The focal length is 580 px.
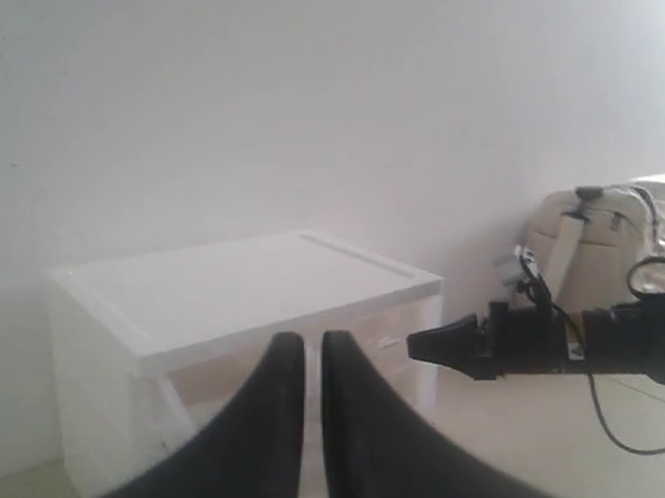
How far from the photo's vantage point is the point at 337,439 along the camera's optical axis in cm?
7.5

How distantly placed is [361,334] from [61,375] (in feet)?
1.052

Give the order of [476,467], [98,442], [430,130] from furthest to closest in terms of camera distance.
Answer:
[430,130] > [98,442] > [476,467]

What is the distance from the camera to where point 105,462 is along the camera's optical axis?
1.754 feet

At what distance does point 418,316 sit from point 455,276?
0.400 metres

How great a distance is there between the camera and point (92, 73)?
1.951 ft

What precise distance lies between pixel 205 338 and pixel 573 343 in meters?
0.329

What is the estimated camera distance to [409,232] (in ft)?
3.078

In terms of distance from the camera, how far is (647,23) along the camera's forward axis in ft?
4.001

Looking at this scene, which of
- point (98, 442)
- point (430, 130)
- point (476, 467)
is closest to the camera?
point (476, 467)

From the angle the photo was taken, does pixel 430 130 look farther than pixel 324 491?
Yes

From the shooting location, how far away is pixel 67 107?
1.931 feet

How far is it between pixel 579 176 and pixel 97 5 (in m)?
0.958

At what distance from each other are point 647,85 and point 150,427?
4.114 feet

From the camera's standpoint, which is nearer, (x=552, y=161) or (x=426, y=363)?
(x=426, y=363)

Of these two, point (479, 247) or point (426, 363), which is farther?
point (479, 247)

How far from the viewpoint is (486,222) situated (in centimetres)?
105.0

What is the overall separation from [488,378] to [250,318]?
23.3 cm

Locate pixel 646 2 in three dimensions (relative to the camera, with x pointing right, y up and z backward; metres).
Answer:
(0.626, 0.492, -1.193)

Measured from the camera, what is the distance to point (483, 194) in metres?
1.026

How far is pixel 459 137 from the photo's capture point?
0.954m

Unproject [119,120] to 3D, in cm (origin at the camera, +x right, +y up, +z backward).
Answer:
(-22.8, 13.7, -62.3)

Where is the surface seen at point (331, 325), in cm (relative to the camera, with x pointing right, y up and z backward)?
(-0.1, -7.4, -56.6)
